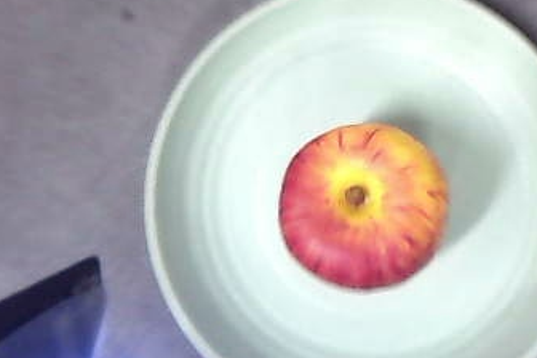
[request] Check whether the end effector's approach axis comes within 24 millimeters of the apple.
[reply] No
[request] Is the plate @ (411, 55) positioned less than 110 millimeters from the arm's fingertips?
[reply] No
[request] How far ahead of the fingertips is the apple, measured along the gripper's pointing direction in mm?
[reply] 132 millimeters forward.
